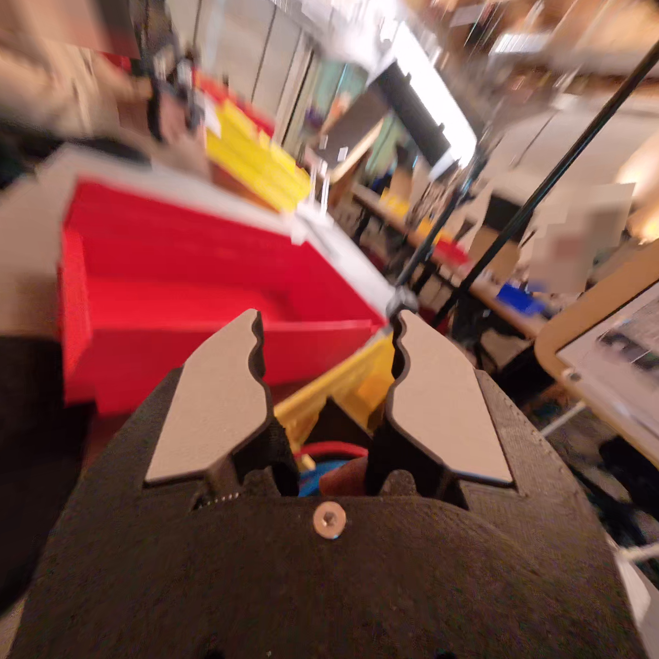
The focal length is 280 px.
The depth of the spot at (528, 172) is 432.0 centimeters.
The image puts the spot at (503, 432) at a depth of 7.1 centimeters.
For the spot at (37, 540) versus the spot at (637, 490), closer to the camera is the spot at (37, 540).
In this image, the depth of the spot at (243, 367) is roughly 9.0 centimeters.
The image puts the spot at (83, 116) at a depth of 54.8 centimeters.
In camera coordinates, the spot at (276, 23) has a depth of 464.4 centimeters.
